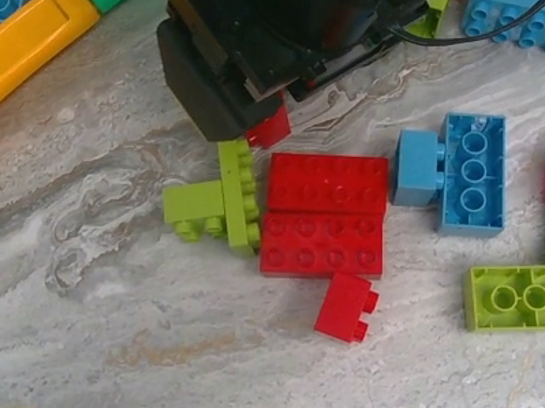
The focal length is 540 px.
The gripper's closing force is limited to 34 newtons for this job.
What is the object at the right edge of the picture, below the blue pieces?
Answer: It is a lime green toy building brick with its hollow underside facing up.
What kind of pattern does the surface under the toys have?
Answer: Grey and brown marble-like veining
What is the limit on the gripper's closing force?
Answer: 34 newtons
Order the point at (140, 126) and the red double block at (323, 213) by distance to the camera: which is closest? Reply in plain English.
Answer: The red double block at (323, 213), by the look of it.
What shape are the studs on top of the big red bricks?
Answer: Round
